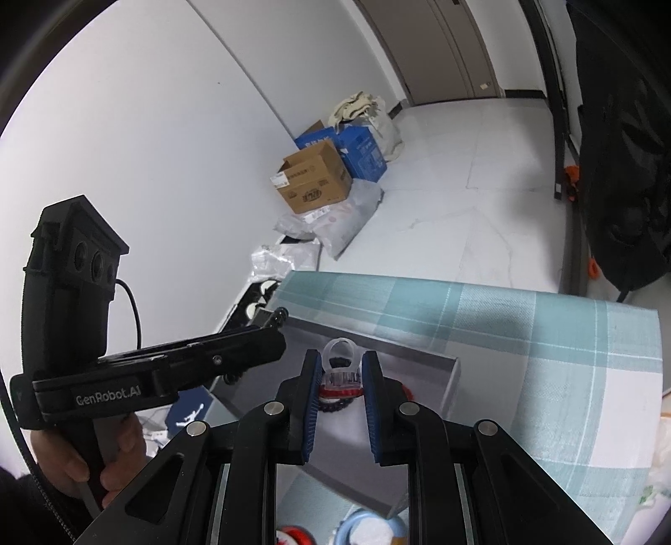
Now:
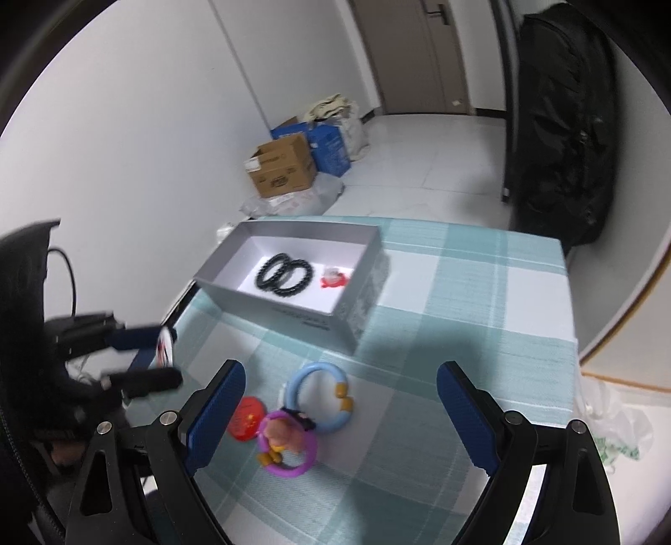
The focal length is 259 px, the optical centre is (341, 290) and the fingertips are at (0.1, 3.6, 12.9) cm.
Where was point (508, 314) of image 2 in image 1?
[597, 442]
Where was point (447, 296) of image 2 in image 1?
[538, 424]
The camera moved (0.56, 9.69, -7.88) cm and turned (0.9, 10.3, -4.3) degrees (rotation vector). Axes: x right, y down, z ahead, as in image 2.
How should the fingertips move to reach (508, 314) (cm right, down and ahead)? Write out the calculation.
In image 1: (597, 442)
Lens distortion: too large to triangulate
Estimated depth: about 18.8 cm
Right of the camera: about 14.3 cm
Down from the camera: about 2.0 cm
From the fingertips = (right, down, depth) - fingertips = (14.3, 2.0, 18.8) - (0.1, 3.6, 12.9) = (14.2, -1.6, 5.9) cm
Between the fingers? no
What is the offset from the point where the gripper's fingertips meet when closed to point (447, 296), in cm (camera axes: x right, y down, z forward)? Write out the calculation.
In image 1: (538, 424)
Lens distortion: too large to triangulate
Estimated depth: about 22.0 cm
Right of the camera: about 9.5 cm
Down from the camera: about 0.5 cm
From the fingertips = (right, down, depth) - fingertips = (9.5, 0.5, 22.0) - (0.1, 3.6, 12.9) = (9.4, -3.1, 9.1) cm
Between the fingers? no
